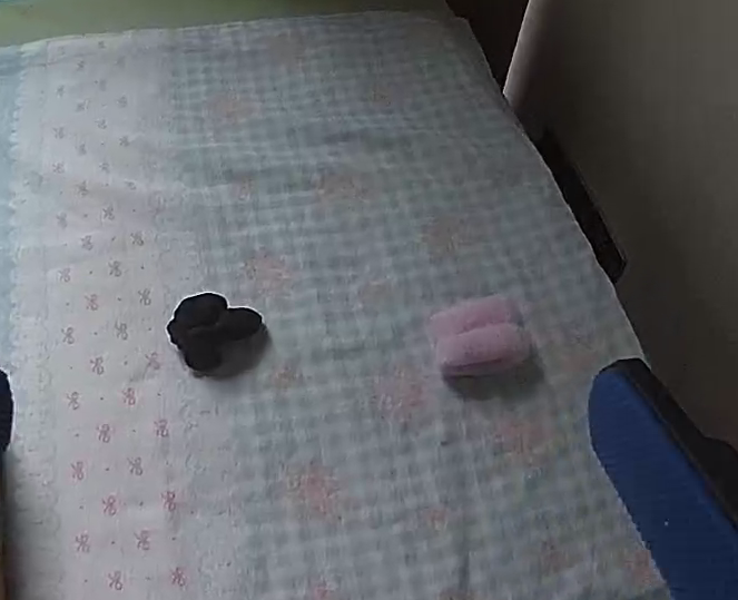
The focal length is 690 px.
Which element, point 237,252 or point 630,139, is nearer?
point 237,252

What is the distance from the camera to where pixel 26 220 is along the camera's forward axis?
601 mm

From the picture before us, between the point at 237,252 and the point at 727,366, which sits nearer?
the point at 237,252

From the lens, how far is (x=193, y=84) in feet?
2.297

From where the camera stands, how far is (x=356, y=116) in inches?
27.56

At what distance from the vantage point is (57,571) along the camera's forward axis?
46.1cm

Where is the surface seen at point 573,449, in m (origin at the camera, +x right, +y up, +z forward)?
(0.171, -0.128, 0.547)

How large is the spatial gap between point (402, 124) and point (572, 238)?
21.4 cm

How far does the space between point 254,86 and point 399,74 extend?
16.3 centimetres

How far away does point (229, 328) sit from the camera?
551 millimetres

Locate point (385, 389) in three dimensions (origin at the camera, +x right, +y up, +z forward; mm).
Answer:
(14, -74, 561)

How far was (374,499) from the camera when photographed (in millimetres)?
516

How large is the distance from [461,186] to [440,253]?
8.4 cm

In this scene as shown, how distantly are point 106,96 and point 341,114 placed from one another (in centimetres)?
26.0

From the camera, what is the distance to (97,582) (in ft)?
1.516

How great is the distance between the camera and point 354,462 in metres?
0.530

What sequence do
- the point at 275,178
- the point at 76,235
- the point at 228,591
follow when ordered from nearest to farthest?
the point at 228,591 → the point at 76,235 → the point at 275,178

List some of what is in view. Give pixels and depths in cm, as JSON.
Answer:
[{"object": "black scrunchie", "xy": [216, 331], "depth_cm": 54.3}, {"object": "pink fuzzy scrunchie", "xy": [479, 336], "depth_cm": 54.2}]
